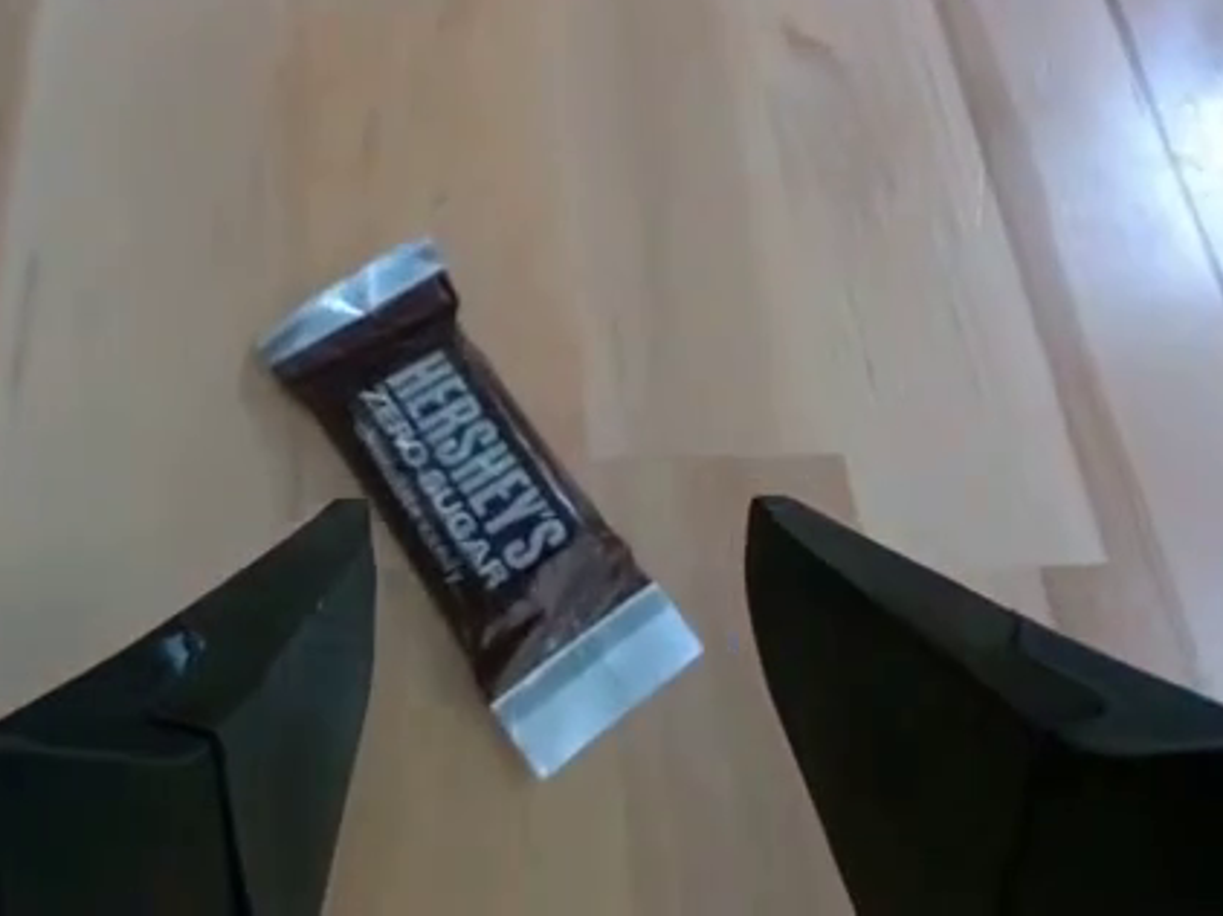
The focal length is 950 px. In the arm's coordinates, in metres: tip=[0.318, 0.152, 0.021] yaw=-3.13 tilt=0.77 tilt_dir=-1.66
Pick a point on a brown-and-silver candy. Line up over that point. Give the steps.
Brown-and-silver candy: at (476, 502)
Where the gripper would land: (553, 593)
Offset right in the picture ≈ -0.011 m
Offset up in the picture ≈ 0.013 m
Picture right, in the arm's axes = (cos(yaw), sin(yaw)) = (cos(-3.13), sin(-3.13)) = (-1.000, -0.012)
Picture up, in the arm's axes = (-sin(yaw), cos(yaw)) = (0.012, -1.000)
Move = offset right × picture right + offset up × picture up = -0.011 × (-1.000, -0.012) + 0.013 × (0.012, -1.000) = (0.011, -0.013) m
New position = tip + move = (0.318, 0.152) + (0.011, -0.013) = (0.329, 0.139) m
Length of the move = √(0.011² + (-0.013)²) = 0.017 m
Lined up already (within 0.02 m)? 0.017 < 0.02, so yes
